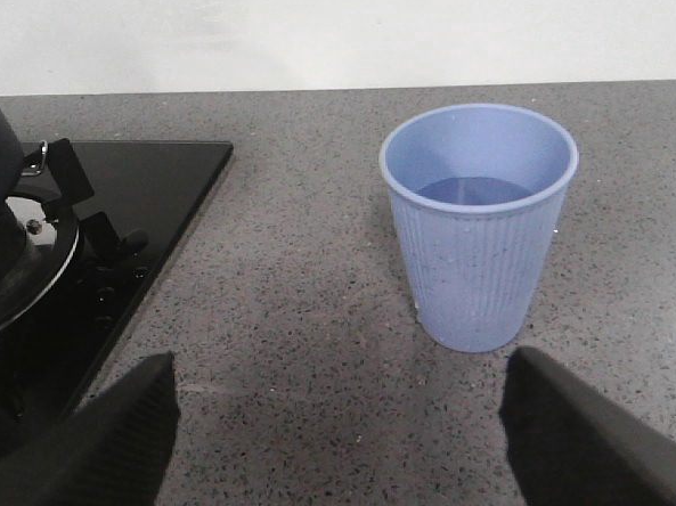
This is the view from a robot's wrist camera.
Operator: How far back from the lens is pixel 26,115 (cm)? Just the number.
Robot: 57.1
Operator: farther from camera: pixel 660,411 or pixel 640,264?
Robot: pixel 640,264
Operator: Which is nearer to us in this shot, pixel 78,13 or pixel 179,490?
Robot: pixel 179,490
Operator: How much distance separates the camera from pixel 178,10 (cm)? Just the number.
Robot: 50.5
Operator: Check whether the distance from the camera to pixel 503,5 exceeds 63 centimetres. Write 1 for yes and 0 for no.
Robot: 0
